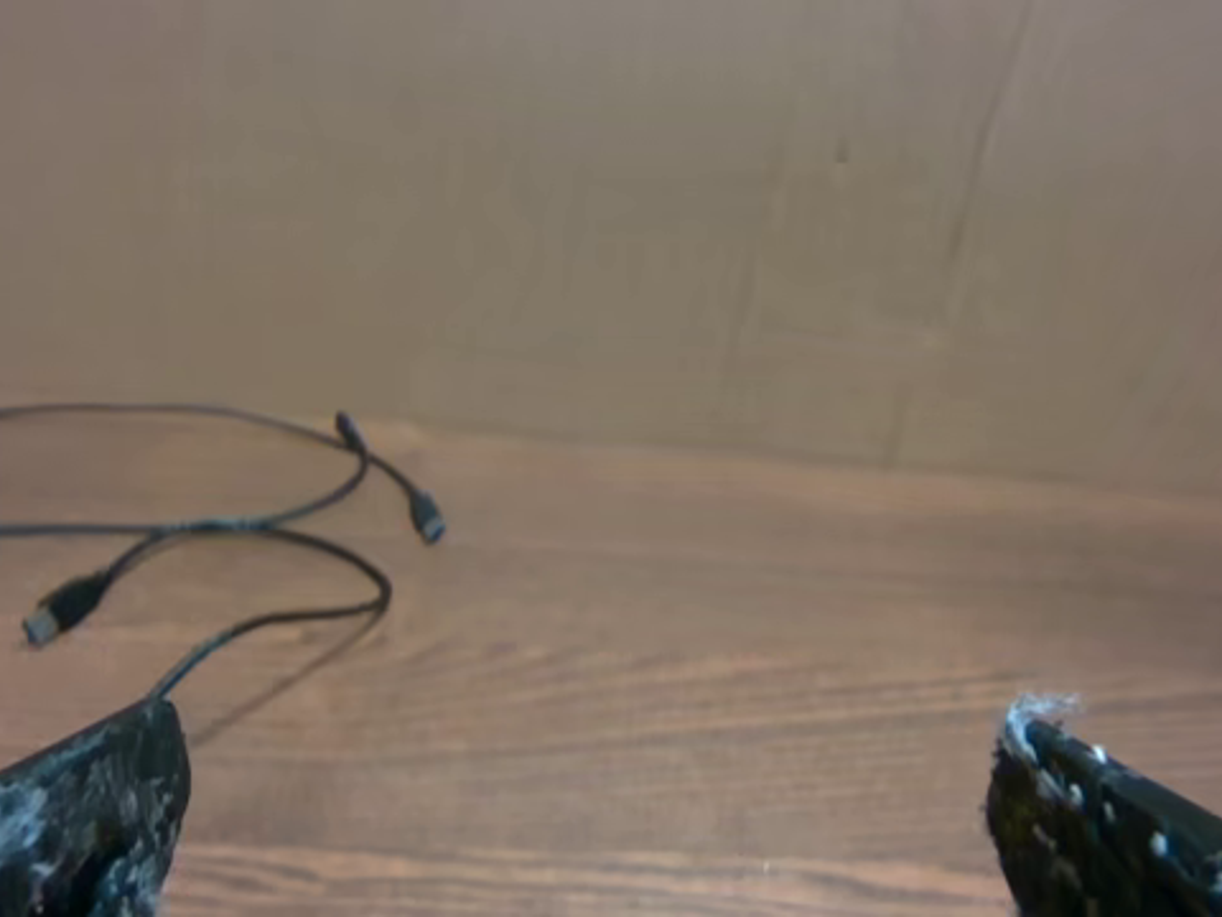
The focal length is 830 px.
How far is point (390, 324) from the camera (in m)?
0.59
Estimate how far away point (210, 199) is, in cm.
54.8
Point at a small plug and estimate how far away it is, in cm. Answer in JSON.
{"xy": [70, 602], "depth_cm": 37.8}
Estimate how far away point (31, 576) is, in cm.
40.4
